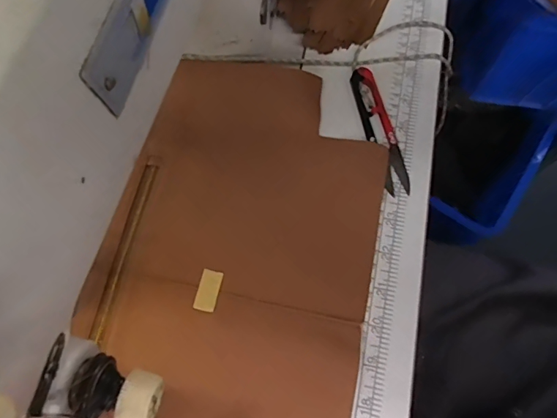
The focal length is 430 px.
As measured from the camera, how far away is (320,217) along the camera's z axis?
1.048 feet

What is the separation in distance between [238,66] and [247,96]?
0.02 metres

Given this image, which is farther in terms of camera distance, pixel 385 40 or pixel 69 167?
pixel 385 40

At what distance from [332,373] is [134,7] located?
0.781ft

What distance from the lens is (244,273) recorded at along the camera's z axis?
29.9 cm

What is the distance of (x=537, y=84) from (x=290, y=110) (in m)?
0.43

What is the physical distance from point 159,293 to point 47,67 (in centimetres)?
20.6

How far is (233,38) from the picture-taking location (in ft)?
1.01

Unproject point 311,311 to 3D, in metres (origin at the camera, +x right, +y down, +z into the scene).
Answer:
(0.022, 0.069, 0.292)

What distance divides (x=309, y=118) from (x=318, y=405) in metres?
0.20

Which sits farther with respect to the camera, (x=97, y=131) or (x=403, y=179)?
(x=403, y=179)

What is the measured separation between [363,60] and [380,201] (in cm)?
12.2

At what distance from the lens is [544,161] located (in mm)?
856

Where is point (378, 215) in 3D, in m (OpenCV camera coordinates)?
(0.073, 0.005, 0.317)

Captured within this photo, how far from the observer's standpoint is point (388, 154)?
1.077ft

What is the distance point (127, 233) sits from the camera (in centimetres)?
31.2

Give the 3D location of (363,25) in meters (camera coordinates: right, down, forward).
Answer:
(0.071, -0.154, 0.365)

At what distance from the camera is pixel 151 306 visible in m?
0.29

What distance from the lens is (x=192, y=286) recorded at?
11.61 inches

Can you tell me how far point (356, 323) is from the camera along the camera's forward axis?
290mm

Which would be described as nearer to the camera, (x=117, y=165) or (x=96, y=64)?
(x=96, y=64)

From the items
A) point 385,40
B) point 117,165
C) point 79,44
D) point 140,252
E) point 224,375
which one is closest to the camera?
point 79,44

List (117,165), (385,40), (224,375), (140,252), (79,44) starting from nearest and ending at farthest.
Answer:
(79,44)
(117,165)
(224,375)
(140,252)
(385,40)
